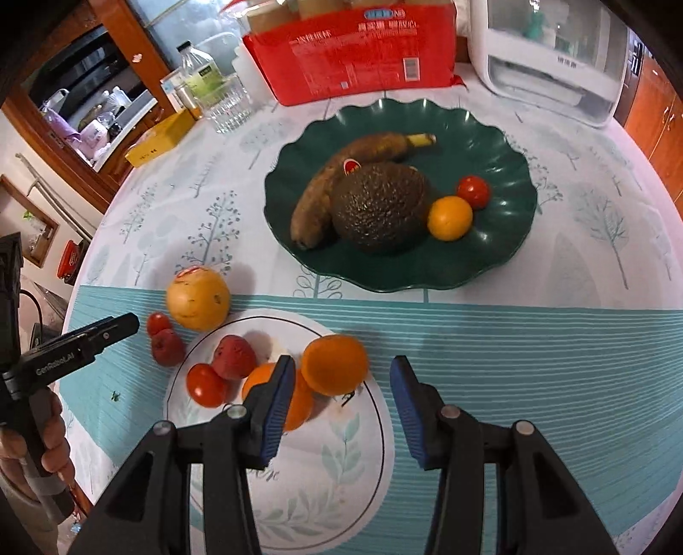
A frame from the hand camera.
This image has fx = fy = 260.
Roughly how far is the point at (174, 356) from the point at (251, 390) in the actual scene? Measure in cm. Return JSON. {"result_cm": 14.5}
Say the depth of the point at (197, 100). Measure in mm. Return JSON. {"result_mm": 298}
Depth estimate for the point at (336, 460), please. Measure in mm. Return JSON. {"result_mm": 148}
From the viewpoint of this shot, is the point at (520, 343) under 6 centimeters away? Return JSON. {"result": false}
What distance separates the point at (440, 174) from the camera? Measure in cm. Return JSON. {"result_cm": 20.7}
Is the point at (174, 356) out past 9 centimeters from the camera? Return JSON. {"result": true}
